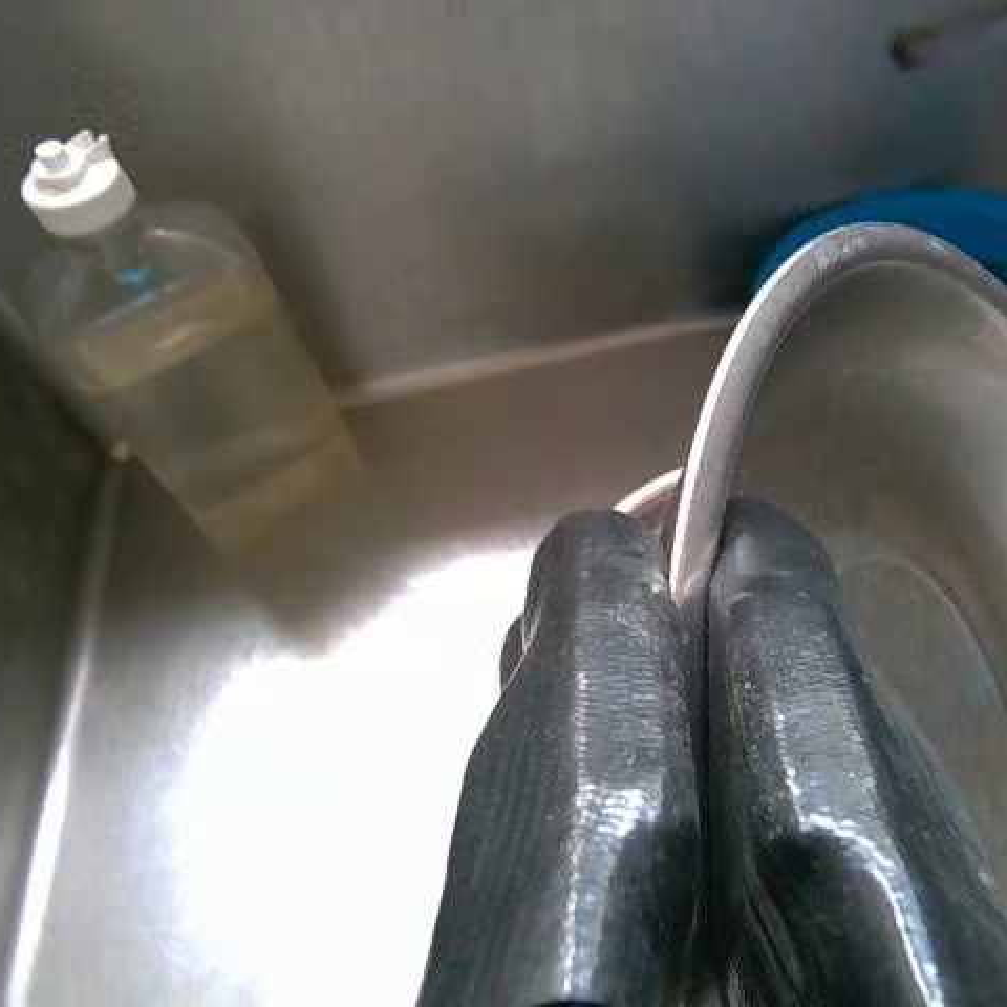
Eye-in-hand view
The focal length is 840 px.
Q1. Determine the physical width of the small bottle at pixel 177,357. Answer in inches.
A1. 3.0 inches

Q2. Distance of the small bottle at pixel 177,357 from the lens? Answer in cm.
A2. 28.1 centimetres

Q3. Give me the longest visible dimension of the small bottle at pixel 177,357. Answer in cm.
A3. 15.9 centimetres

